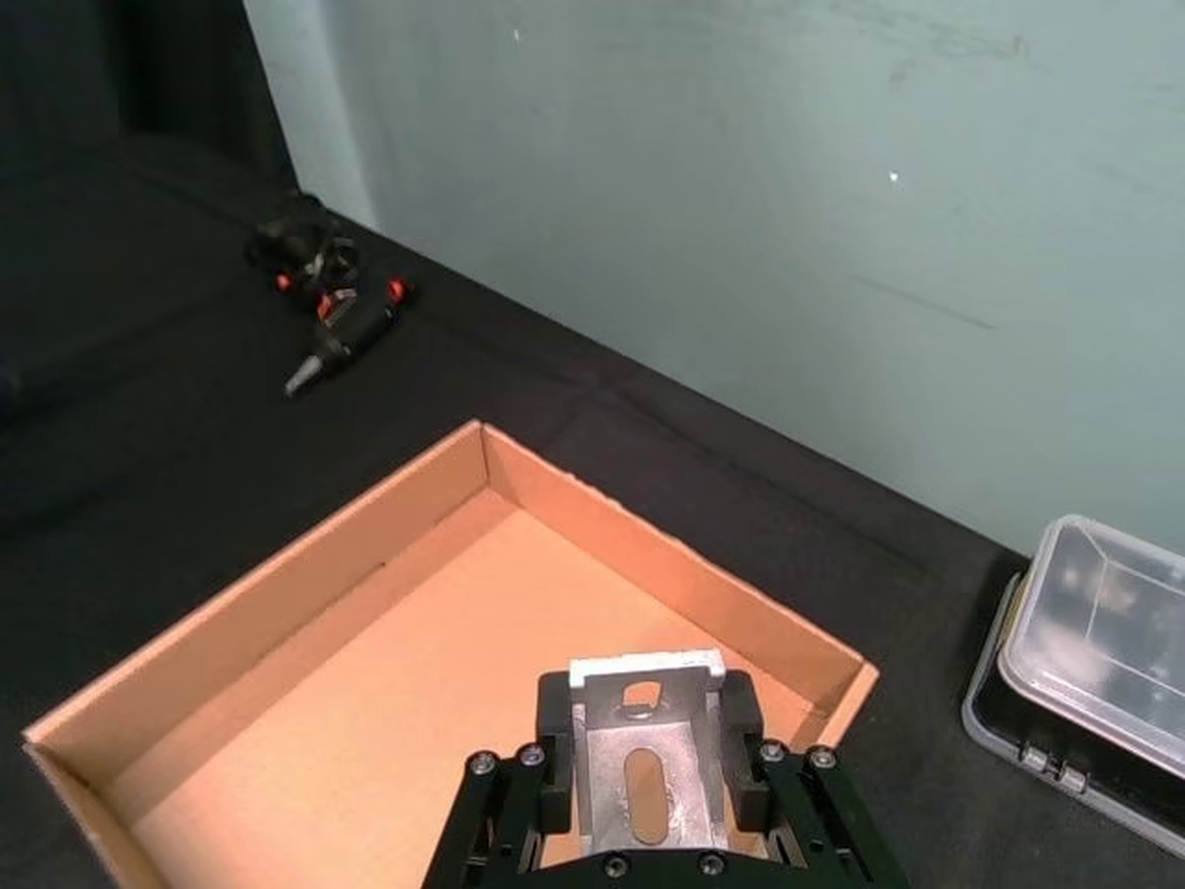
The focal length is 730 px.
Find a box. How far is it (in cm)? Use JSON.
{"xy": [282, 741], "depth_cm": 26.8}
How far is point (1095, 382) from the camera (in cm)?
53.2
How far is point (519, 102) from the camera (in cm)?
76.0
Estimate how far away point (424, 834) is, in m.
0.246
